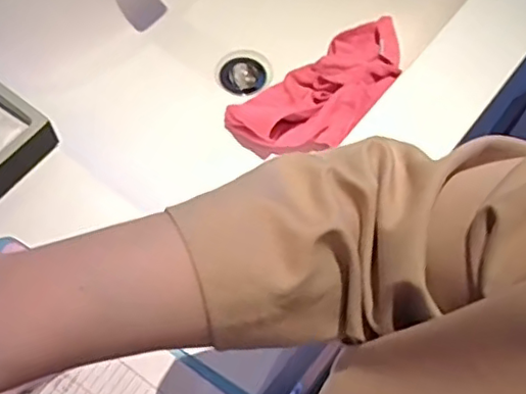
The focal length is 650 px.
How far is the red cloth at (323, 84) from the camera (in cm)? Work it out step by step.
Edges: (236, 140), (397, 34)
True size: about 22.3 cm
Apparent size = sqrt((397 - 236)^2 + (140 - 34)^2) = 193 px
Depth = focal length * true size / apparent size = 650 * 22.3 / 193 = 75.1 cm
